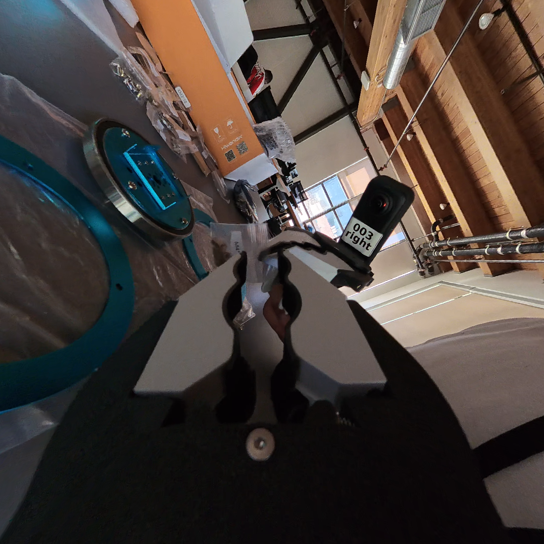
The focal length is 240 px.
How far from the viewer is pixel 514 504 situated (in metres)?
0.153

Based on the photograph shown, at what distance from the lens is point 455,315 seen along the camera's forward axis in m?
3.478

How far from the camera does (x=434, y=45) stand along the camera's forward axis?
3.234 meters

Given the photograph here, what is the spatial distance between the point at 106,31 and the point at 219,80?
174mm

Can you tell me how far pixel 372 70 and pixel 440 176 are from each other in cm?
211.4

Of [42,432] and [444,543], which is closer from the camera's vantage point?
[444,543]

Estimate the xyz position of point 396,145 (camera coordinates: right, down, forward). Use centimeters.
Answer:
(246.0, -249.3, 491.3)

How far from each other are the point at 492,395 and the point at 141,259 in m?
0.311

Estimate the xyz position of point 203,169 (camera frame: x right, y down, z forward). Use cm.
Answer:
(-10.0, -14.9, 35.2)

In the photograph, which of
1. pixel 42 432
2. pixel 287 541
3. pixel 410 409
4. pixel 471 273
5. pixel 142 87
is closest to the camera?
pixel 287 541

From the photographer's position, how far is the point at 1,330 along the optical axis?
84 mm

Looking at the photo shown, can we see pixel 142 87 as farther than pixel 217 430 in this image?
Yes

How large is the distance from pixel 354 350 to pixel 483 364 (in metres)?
0.271

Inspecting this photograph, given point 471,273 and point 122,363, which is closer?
point 122,363

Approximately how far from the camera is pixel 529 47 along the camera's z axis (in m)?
2.453

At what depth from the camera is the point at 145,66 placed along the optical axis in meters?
0.306

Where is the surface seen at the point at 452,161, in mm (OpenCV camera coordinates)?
(3009, -1831, 4154)

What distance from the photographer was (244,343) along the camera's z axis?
253mm

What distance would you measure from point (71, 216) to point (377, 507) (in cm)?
16.9

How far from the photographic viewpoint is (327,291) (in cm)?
10.0

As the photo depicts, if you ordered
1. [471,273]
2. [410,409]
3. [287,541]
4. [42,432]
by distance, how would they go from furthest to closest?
1. [471,273]
2. [42,432]
3. [410,409]
4. [287,541]

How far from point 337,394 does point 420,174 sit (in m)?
6.146

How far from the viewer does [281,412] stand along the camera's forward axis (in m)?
0.251
